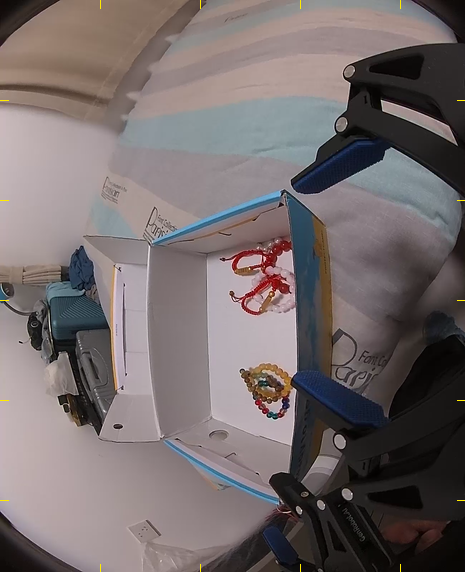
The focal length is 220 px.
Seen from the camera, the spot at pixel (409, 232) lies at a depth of 19.9 cm.
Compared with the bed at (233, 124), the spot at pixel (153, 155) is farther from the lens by 25.6 cm.
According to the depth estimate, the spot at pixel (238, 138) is 38.1 cm from the camera.
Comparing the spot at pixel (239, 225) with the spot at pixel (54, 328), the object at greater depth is the spot at pixel (54, 328).
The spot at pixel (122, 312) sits 51.3 cm from the camera.
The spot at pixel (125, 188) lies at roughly 79.2 cm from the camera.
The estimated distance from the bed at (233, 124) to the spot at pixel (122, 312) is 52.3 cm.
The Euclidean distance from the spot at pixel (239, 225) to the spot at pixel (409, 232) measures 21.4 cm.
